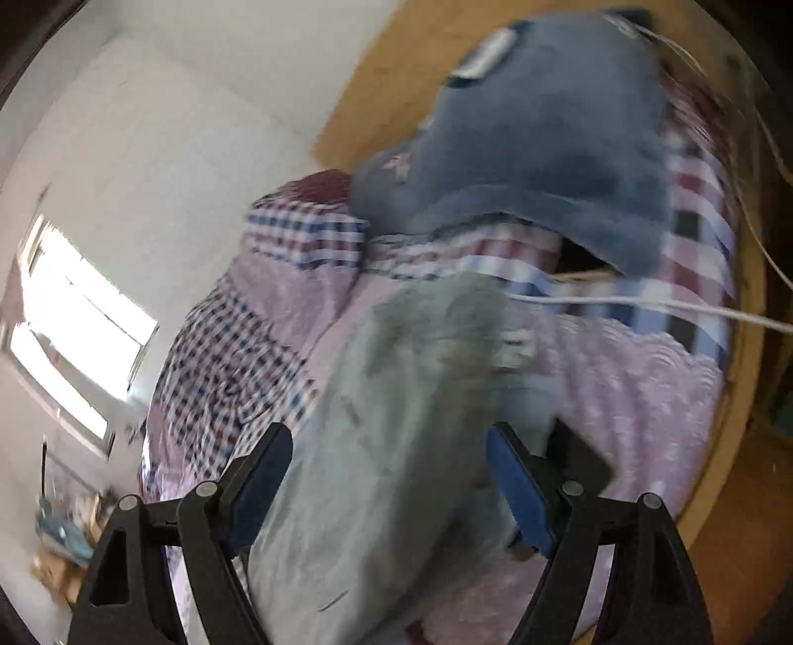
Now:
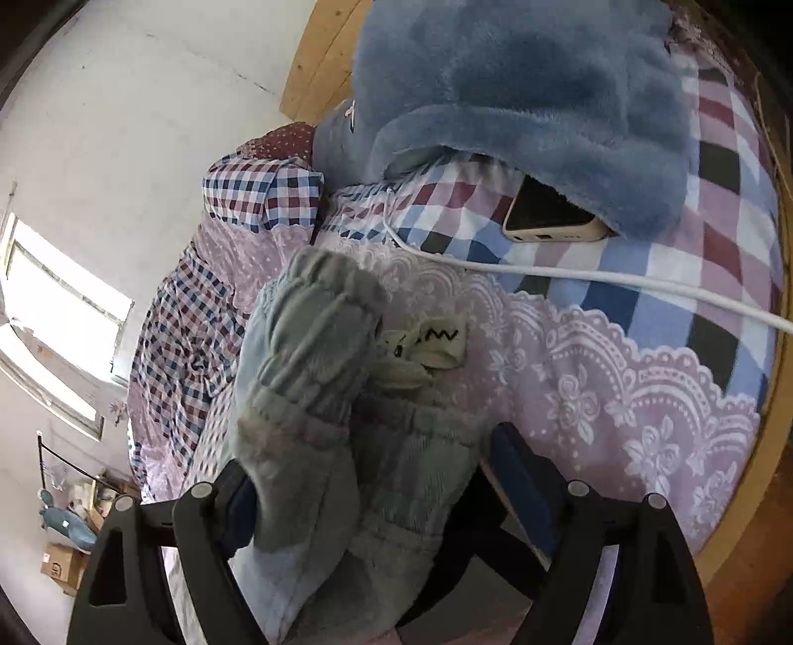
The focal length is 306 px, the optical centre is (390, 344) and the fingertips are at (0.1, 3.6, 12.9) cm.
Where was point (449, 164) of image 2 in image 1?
[500, 225]
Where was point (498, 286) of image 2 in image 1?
[549, 312]
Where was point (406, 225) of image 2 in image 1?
[469, 270]
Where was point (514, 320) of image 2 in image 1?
[562, 331]
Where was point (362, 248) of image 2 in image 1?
[427, 288]
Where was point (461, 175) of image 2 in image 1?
[512, 235]
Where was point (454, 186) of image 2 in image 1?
[507, 243]
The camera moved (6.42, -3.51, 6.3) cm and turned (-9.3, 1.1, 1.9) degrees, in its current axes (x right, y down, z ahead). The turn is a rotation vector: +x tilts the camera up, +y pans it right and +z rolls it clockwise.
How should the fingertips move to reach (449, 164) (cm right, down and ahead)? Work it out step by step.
In image 1: (500, 225)
Lens distortion: too large to triangulate
Estimated depth ≈ 23.1 cm
Right of the camera ≈ 5.1 cm
Down from the camera ≈ -15.8 cm
Offset = (right, down, depth) - fingertips = (5.1, -15.8, 23.1) - (0.1, 3.6, 12.9) = (5.0, -19.4, 10.2) cm
Would closing now pinch that exact spot? no
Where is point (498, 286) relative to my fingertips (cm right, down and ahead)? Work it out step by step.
In image 1: (549, 312)
Lens distortion: too large to triangulate
Estimated depth ≈ 15.1 cm
Right of the camera ≈ 5.7 cm
Down from the camera ≈ -3.0 cm
Offset = (right, down, depth) - fingertips = (5.7, -3.0, 15.1) - (0.1, 3.6, 12.9) = (5.6, -6.6, 2.2) cm
Would closing now pinch that exact spot? no
